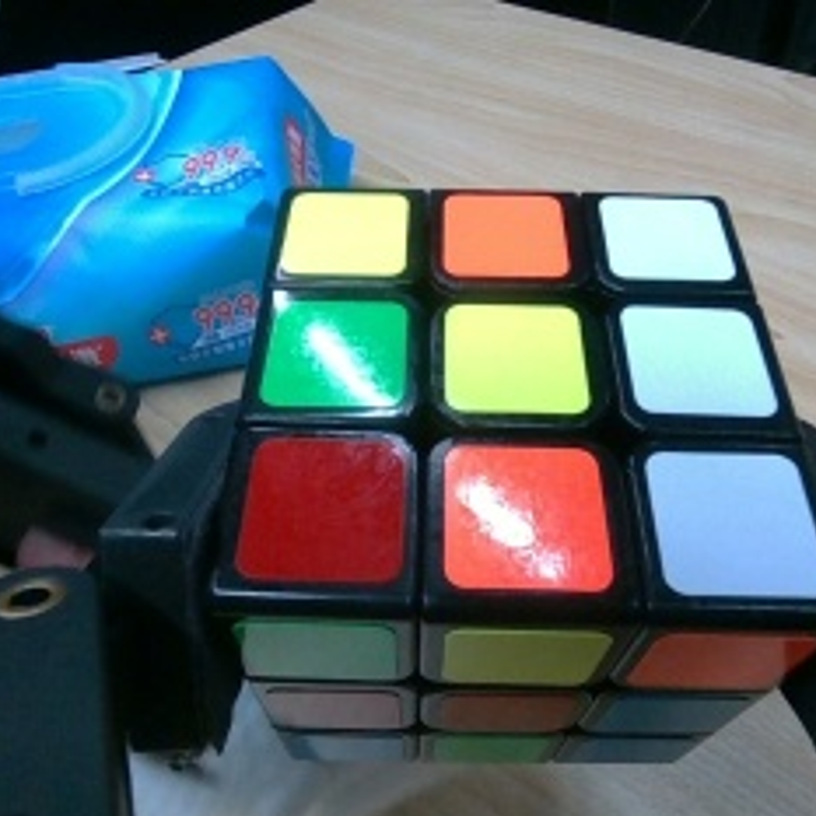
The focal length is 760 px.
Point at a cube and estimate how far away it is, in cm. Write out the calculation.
Pixel: (516, 358)
Edge pixels: (229, 476), (810, 476)
Size in the image = 810 − 229 = 581 px
Actual size ≈ 5.0 cm
Distance = focal length × actual size ÷ size in the image = 760 × 5.0 ÷ 581 = 6.5 cm
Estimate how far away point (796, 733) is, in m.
0.17
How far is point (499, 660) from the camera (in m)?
0.07
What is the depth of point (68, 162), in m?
0.24
